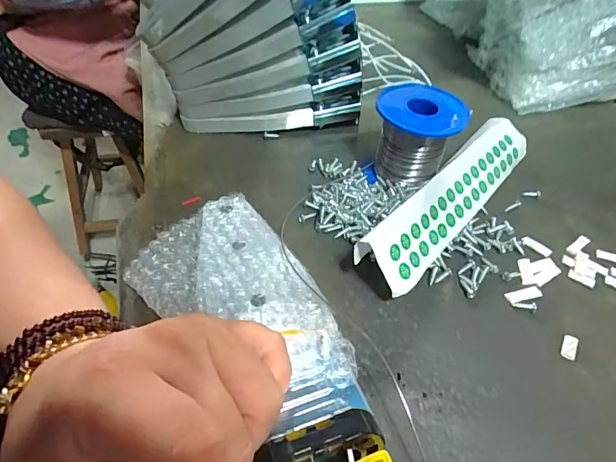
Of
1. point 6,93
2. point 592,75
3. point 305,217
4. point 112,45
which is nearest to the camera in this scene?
point 305,217

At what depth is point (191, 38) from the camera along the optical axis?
1.036ft

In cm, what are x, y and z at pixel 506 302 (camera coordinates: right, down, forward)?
(12.5, 4.5, 25.9)

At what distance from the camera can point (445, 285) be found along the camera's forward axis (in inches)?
10.37

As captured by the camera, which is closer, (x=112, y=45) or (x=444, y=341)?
(x=444, y=341)

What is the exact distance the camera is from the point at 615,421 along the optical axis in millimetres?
212

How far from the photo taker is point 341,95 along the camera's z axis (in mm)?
359

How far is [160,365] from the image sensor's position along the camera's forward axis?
0.14 meters

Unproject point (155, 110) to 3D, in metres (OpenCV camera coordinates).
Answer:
(-0.142, -0.112, 0.383)

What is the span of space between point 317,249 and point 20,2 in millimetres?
733

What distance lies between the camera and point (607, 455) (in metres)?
0.20

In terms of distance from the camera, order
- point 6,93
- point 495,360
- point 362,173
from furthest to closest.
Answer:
point 6,93 → point 362,173 → point 495,360

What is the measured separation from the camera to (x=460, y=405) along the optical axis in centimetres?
21.3

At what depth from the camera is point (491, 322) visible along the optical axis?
25.0 cm

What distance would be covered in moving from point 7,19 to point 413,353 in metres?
0.91

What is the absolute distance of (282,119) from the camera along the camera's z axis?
36.3 centimetres

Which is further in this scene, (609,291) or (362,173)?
(362,173)

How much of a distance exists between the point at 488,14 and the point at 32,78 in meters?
0.78

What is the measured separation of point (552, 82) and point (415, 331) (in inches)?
13.05

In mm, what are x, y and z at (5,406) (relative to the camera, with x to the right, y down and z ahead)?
(-119, 69, 162)

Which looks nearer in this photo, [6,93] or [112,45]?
[112,45]

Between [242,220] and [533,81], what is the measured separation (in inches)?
13.56

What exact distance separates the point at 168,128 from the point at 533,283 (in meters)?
0.32
